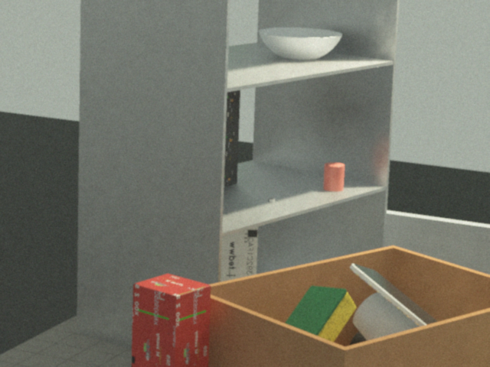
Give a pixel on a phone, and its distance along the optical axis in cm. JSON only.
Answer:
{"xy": [393, 295], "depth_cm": 198.2}

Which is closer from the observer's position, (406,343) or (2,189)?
(406,343)

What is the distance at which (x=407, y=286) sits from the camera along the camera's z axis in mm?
2197

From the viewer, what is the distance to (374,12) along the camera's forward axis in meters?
2.374

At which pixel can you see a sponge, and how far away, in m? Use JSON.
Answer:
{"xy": [322, 312], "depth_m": 1.854}

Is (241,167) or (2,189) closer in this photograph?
(241,167)

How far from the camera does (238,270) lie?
2.316 metres

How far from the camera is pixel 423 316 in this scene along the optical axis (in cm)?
197.2

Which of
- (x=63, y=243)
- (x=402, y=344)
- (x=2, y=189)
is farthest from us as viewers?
(x=2, y=189)

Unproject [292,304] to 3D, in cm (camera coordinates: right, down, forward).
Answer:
(6.7, 17.4, 208.9)

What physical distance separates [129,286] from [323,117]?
486mm

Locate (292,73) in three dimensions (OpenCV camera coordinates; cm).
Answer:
(7.2, -16.5, 219.0)

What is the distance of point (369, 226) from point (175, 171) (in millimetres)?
464

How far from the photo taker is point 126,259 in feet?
7.217

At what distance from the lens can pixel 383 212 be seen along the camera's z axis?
7.949 feet

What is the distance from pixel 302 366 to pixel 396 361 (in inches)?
4.66

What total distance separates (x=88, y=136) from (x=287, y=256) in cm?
51.3

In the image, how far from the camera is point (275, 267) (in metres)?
2.585

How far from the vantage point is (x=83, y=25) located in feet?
7.156
